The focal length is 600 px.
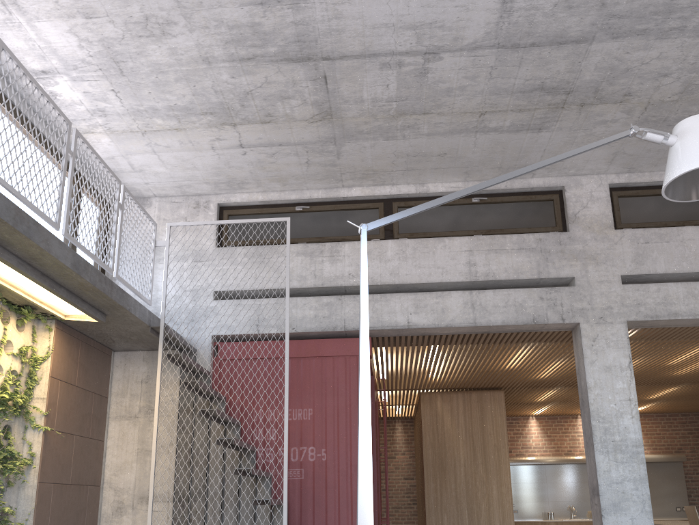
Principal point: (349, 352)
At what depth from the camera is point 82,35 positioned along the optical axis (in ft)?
16.6

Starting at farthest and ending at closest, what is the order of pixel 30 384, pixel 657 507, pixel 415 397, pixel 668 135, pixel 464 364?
pixel 657 507 > pixel 415 397 > pixel 464 364 > pixel 30 384 > pixel 668 135

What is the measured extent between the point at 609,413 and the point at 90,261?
621 cm

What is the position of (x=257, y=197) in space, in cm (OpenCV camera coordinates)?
(-116, -196, 758)

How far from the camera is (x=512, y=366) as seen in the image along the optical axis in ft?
29.9

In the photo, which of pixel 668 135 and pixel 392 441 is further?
pixel 392 441

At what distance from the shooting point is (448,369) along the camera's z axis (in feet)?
30.3

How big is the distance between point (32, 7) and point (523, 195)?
17.8ft

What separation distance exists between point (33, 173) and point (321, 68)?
3068mm

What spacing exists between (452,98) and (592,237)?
8.25 ft

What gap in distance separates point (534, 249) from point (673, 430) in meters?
9.37

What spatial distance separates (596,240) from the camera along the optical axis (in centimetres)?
711

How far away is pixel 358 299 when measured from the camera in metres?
7.16

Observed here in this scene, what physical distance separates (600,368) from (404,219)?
115 inches

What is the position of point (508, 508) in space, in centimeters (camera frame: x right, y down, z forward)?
(271, 265, 1017)

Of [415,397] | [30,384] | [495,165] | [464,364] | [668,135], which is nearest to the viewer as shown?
[668,135]

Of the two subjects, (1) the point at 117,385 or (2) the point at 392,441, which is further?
(2) the point at 392,441

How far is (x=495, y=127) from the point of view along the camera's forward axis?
6.37 meters

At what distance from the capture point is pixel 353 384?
703 centimetres

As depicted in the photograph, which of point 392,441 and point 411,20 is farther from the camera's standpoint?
point 392,441

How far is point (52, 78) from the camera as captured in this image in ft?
18.2

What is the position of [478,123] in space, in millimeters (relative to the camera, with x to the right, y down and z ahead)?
(1353, -2409, 6295)

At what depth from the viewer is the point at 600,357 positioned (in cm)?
677
